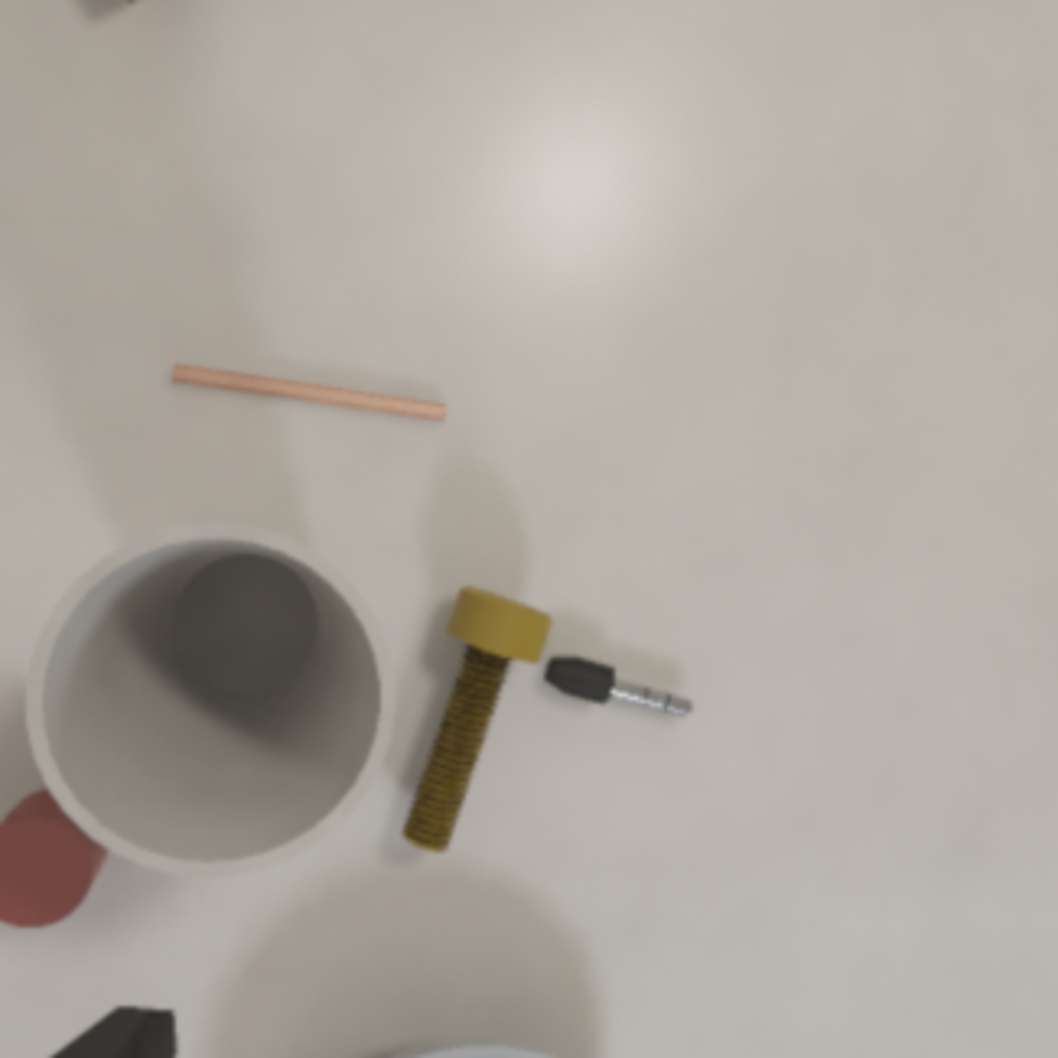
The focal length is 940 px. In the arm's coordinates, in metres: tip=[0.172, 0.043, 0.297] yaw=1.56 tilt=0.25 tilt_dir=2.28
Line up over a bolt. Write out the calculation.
Bolt: pixel (470, 704)
Spot straight below the gripper: (416, 670)
Error right in the picture ≈ 0.014 m
Error up in the picture ≈ -0.006 m
Picture right, in the arm's axes = (cos(yaw), sin(yaw)) = (cos(1.56), sin(1.56)) = (0.011, 1.000)
Picture up, in the arm's axes = (-sin(yaw), cos(yaw)) = (-1.000, 0.011)
Move = error right · picture right + error up · picture up = 0.014 · (0.011, 1.000) + (-0.006) · (-1.000, 0.011) = (0.006, 0.014) m
Target = tip + move = (0.172, 0.043) + (0.006, 0.014) = (0.178, 0.057) m
Distance to move = √(0.006² + 0.014²) = 0.015 m
Lined up to begin with (within 0.02 m)? 0.015 < 0.02, so yes
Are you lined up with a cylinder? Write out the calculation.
Cylinder: pixel (37, 864)
Spot straight below the gripper: (416, 670)
Error right in the picture ≈ -0.109 m
Error up in the picture ≈ -0.045 m
Picture right, in the arm's axes = (cos(yaw), sin(yaw)) = (cos(1.56), sin(1.56)) = (0.011, 1.000)
Picture up, in the arm's axes = (-sin(yaw), cos(yaw)) = (-1.000, 0.011)
Move = error right · picture right + error up · picture up = -0.109 · (0.011, 1.000) + (-0.045) · (-1.000, 0.011) = (0.044, -0.109) m
Target = tip + move = (0.172, 0.043) + (0.044, -0.109) = (0.216, -0.066) m
Distance to move = √(0.044² + (-0.109)²) = 0.118 m
Lined up (within 0.02 m)? 0.118 ≥ 0.02, so no
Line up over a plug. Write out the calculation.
Plug: pixel (607, 685)
Spot straight below the gripper: (416, 670)
Error right in the picture ≈ 0.060 m
Error up in the picture ≈ -0.004 m
Picture right, in the arm's axes = (cos(yaw), sin(yaw)) = (cos(1.56), sin(1.56)) = (0.011, 1.000)
Picture up, in the arm's axes = (-sin(yaw), cos(yaw)) = (-1.000, 0.011)
Move = error right · picture right + error up · picture up = 0.060 · (0.011, 1.000) + (-0.004) · (-1.000, 0.011) = (0.005, 0.060) m
Target = tip + move = (0.172, 0.043) + (0.005, 0.060) = (0.177, 0.103) m
Distance to move = √(0.005² + 0.060²) = 0.060 m
Lined up to begin with (within 0.02 m)? 0.060 ≥ 0.02, so no
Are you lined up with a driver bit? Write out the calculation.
Driver bit: pixel (307, 392)
Spot straight below the gripper: (416, 670)
Error right in the picture ≈ -0.033 m
Error up in the picture ≈ 0.088 m
Picture right, in the arm's axes = (cos(yaw), sin(yaw)) = (cos(1.56), sin(1.56)) = (0.011, 1.000)
Picture up, in the arm's axes = (-sin(yaw), cos(yaw)) = (-1.000, 0.011)
Move = error right · picture right + error up · picture up = -0.033 · (0.011, 1.000) + 0.088 · (-1.000, 0.011) = (-0.088, -0.032) m
Target = tip + move = (0.172, 0.043) + (-0.088, -0.032) = (0.084, 0.011) m
Distance to move = √((-0.088)² + (-0.032)²) = 0.094 m
Lined up (within 0.02 m)? 0.094 ≥ 0.02, so no
